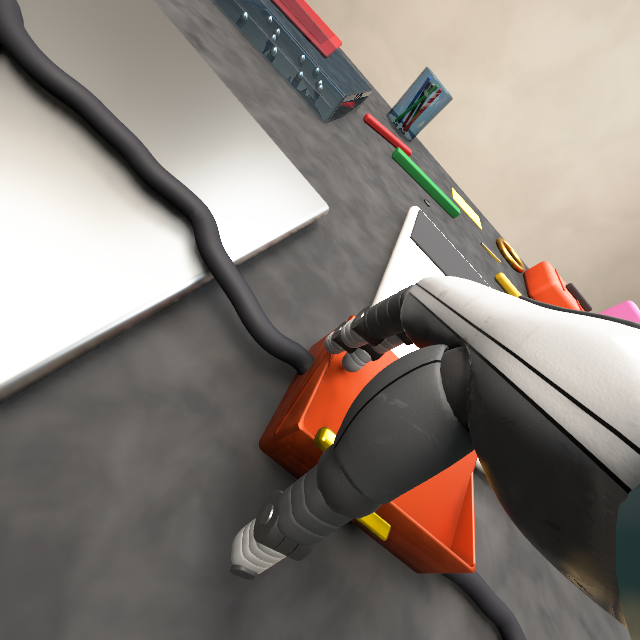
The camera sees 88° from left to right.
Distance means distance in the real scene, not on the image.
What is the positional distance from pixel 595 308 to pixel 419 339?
2.717 metres

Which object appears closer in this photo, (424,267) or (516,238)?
(424,267)

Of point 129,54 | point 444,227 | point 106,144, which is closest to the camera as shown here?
point 106,144

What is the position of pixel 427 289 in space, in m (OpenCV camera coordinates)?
(0.038, -0.011, 0.118)

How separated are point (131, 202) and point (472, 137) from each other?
215.0 cm

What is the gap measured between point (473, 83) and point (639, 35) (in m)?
0.665

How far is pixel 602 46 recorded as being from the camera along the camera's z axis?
4.970 ft

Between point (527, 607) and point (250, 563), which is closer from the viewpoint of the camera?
point (250, 563)

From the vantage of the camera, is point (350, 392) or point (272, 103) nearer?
point (350, 392)

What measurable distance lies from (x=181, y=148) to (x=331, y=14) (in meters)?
2.127

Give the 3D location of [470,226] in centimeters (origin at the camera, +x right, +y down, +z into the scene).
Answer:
(40.8, -25.3, 89.8)

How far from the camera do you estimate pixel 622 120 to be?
163.0 cm

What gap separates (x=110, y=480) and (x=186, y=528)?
1.66 inches

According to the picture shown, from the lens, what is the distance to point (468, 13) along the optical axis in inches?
62.79

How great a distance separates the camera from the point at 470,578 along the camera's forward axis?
0.767ft

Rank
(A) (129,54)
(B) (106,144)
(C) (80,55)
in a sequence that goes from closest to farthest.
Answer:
(B) (106,144) → (C) (80,55) → (A) (129,54)

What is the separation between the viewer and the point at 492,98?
1743 millimetres

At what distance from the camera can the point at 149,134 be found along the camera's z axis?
0.243 metres

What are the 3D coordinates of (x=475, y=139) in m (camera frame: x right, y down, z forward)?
(0.876, -1.017, 1.867)

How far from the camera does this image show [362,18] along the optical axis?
1.732m

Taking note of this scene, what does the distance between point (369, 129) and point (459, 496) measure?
2.430ft

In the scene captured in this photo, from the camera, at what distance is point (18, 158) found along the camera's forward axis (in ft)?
0.576

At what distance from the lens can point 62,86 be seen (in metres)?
0.195
